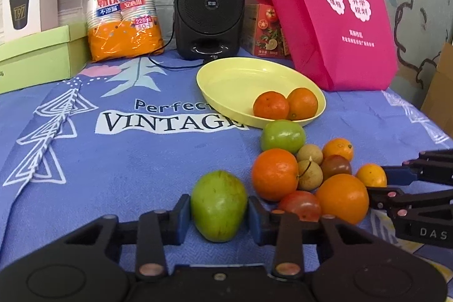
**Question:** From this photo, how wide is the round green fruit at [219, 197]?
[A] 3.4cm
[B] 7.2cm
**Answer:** A

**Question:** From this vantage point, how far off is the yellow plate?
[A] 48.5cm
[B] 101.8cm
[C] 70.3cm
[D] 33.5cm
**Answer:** D

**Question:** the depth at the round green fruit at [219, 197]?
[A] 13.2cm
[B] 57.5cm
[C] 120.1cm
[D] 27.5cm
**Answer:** A

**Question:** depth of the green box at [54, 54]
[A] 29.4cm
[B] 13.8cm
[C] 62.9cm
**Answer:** A

